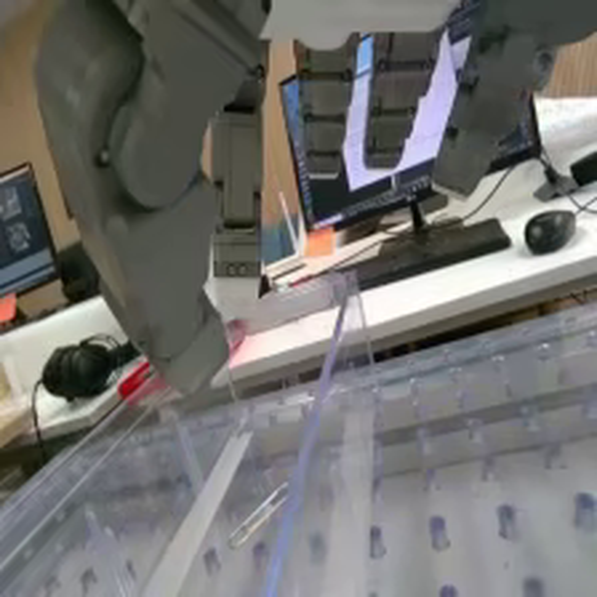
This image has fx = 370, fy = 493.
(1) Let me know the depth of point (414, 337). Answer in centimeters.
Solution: Maybe 53.3cm.
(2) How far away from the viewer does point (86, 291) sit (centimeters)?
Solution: About 110.1cm from the camera.
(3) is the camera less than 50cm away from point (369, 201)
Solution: Nope
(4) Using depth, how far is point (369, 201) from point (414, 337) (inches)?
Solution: Just about 16.1in.
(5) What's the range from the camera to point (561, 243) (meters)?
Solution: 0.526m.
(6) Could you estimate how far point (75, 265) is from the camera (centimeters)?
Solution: About 113.2cm.
